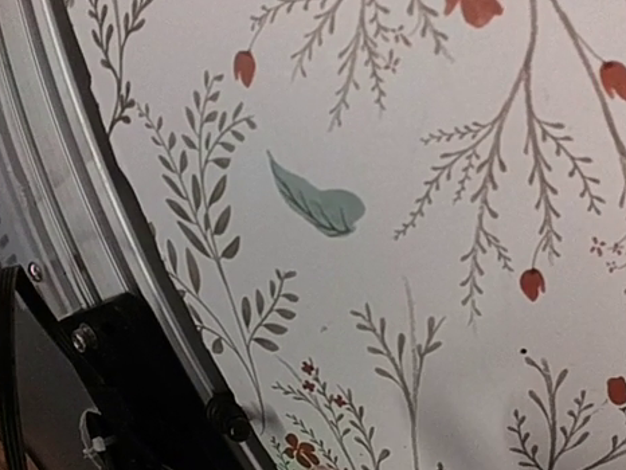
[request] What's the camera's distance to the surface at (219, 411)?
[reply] The camera is 0.148 m from the surface at (219, 411).
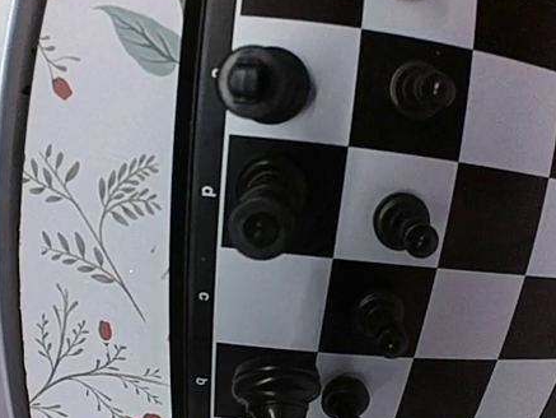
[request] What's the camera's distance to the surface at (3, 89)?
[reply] The camera is 0.126 m from the surface at (3, 89).
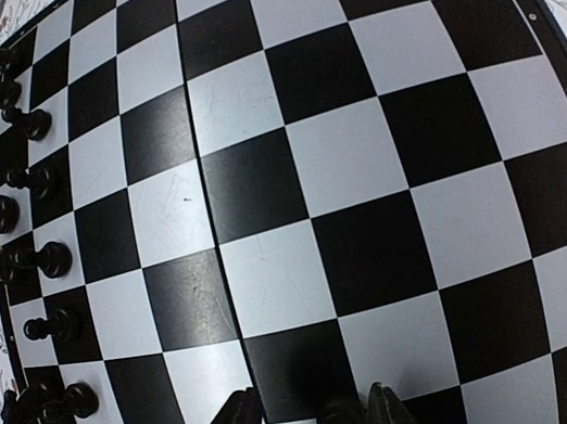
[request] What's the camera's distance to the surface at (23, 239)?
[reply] The camera is 0.149 m from the surface at (23, 239).
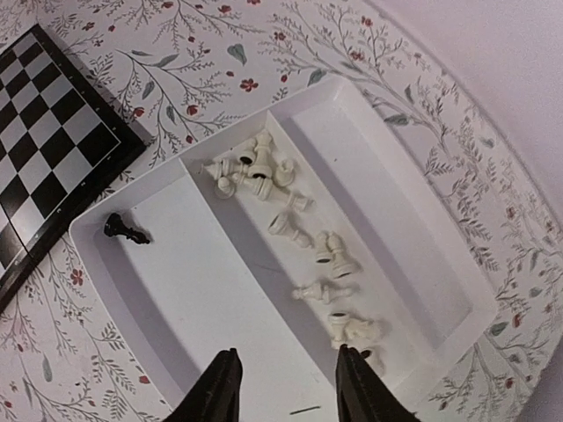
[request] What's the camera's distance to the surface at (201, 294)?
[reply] The camera is 0.218 m from the surface at (201, 294).
